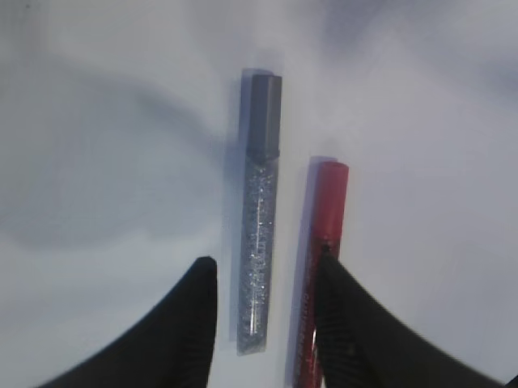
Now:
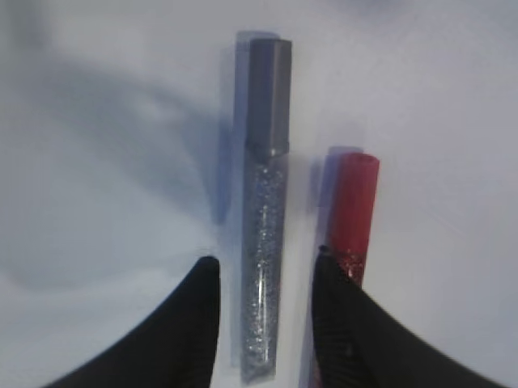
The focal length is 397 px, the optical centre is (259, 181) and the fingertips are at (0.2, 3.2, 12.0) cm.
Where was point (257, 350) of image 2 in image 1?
[251, 320]
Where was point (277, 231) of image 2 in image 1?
[269, 219]
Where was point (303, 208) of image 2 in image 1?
[290, 202]
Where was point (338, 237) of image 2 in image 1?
[318, 226]
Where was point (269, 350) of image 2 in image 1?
[261, 320]
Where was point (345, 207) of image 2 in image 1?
[323, 201]
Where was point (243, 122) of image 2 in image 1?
[245, 135]
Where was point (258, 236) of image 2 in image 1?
[254, 223]
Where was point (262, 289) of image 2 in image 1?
[257, 266]
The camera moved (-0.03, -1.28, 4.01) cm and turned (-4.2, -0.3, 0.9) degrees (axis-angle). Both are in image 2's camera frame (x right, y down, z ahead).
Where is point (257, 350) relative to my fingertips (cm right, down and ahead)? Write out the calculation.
Same point in image 1: (251, 320)
Lens distortion: small
Corrected for the turn = (251, 320) rotated by (4.2, 0.3, -0.9) degrees = (255, 288)
Parallax in y = 288 - 350 = -62 px
Pixels from centre = 288 - 181 = 107 px
Depth = (focal length × move down - pixels from centre × move ahead) / parallax = (397 × (-1.28) - 107 × 4.01) / (-62) = (-508.16 - 429.07) / (-62) = -937.23 / (-62) = 15.1 cm
Right of the camera = (x - centre x) × depth / focal length = (257 - 259) × 15.1 / 397 = -0.1 cm
Down from the camera = (y - centre y) × depth / focal length = (350 - 181) × 15.1 / 397 = 6.4 cm
Offset = (right, down, depth) - fingertips = (-0.1, 6.4, 15.1) - (0.2, 3.2, 12.0) = (-0.3, 3.2, 3.1) cm
Between the fingers? no
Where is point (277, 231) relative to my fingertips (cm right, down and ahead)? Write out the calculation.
Same point in image 1: (269, 219)
Lens distortion: small
Corrected for the turn = (269, 219) rotated by (4.2, 0.3, -0.9) degrees = (271, 190)
Parallax in y = 190 - 231 = -41 px
Pixels from centre = 190 - 181 = 9 px
Depth = (focal length × move down - pixels from centre × move ahead) / parallax = (397 × (-1.28) - 9 × 4.01) / (-41) = (-508.16 - 36.09) / (-41) = -544.25 / (-41) = 13.3 cm
Right of the camera = (x - centre x) × depth / focal length = (277 - 259) × 13.3 / 397 = 0.6 cm
Down from the camera = (y - centre y) × depth / focal length = (231 - 181) × 13.3 / 397 = 1.7 cm
Offset = (right, down, depth) - fingertips = (0.6, 1.7, 13.3) - (0.2, 3.2, 12.0) = (0.4, -1.5, 1.3) cm
Between the fingers? no
